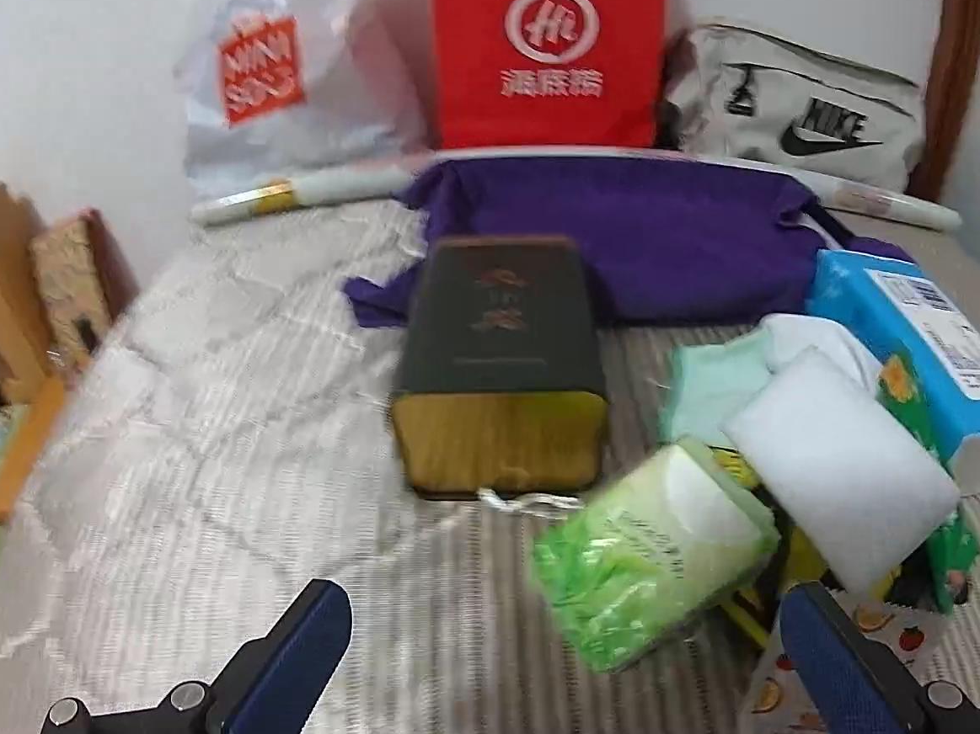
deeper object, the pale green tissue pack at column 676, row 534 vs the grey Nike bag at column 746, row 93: the grey Nike bag
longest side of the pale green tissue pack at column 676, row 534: 7.6 centimeters
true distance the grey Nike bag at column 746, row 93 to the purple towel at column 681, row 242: 24.6 centimeters
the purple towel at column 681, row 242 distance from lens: 37.5 centimeters
